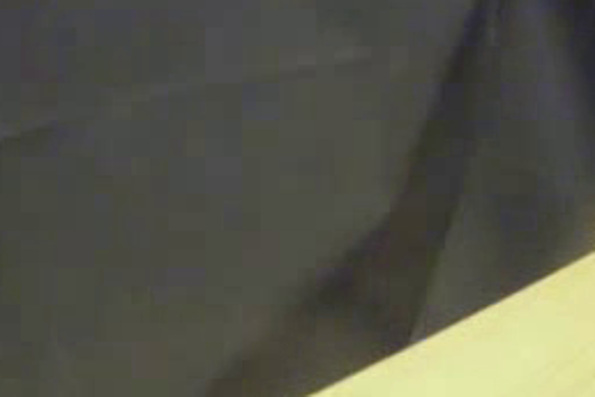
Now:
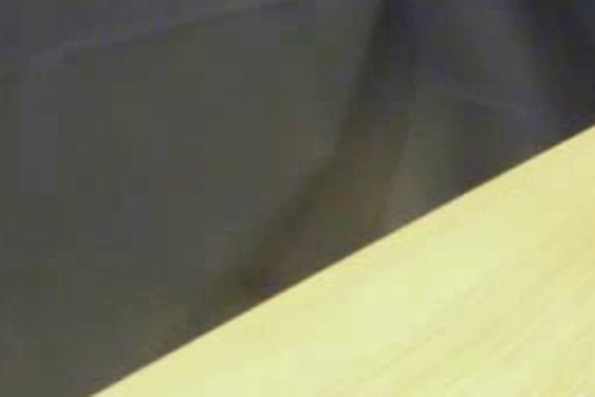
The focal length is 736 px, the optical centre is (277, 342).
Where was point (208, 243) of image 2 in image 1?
[263, 290]
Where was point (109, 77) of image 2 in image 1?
[185, 125]
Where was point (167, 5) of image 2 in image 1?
[246, 60]
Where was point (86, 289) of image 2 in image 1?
[143, 326]
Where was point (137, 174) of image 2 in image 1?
[202, 220]
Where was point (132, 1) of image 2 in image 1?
[213, 53]
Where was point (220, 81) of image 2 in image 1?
[290, 136]
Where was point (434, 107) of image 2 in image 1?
[492, 171]
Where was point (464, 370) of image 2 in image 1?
out of view
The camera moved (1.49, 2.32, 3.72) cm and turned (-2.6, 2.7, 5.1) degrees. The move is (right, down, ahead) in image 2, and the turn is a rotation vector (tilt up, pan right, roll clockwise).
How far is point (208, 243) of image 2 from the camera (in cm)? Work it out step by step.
Same point in image 1: (263, 290)
Lens distortion: too large to triangulate
Depth ≈ 88.7 cm
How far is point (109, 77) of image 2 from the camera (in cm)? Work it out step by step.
Same point in image 1: (185, 125)
Lens distortion: too large to triangulate
Depth ≈ 70.2 cm
